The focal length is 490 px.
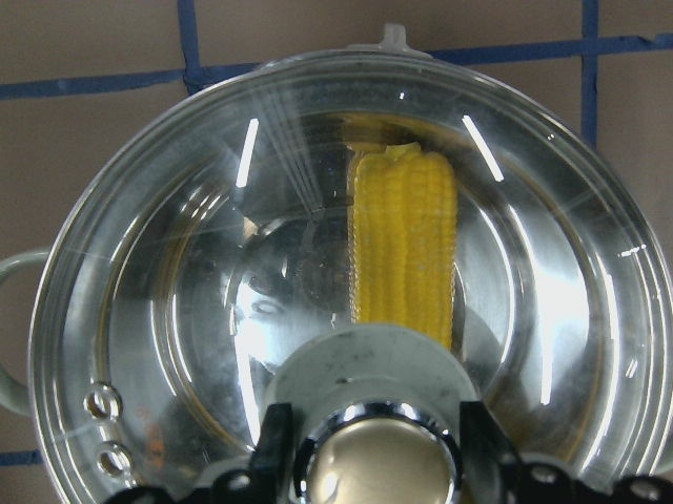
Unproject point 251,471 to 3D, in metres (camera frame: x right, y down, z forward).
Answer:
(-0.020, 0.051, 0.113)

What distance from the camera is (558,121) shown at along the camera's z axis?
17.4cm

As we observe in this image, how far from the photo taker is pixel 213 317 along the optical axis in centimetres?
25.9

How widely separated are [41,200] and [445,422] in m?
0.277

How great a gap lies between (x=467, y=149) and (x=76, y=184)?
0.769 ft

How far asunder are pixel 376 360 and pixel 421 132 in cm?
9.4

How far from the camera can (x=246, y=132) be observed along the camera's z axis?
0.186 m

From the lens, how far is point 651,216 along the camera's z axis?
0.310 m

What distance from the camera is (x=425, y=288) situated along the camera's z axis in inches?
8.40

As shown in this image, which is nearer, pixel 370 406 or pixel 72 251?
pixel 370 406

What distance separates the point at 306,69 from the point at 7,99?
221 mm

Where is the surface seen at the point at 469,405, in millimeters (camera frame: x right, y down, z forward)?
(40, 47, 149)

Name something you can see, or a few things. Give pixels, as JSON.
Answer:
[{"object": "glass", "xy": [404, 253]}]

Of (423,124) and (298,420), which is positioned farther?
(423,124)

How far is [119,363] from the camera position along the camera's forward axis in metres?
0.203

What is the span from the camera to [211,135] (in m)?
0.177

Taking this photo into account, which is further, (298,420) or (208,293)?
(208,293)

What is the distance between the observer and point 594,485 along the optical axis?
199 millimetres
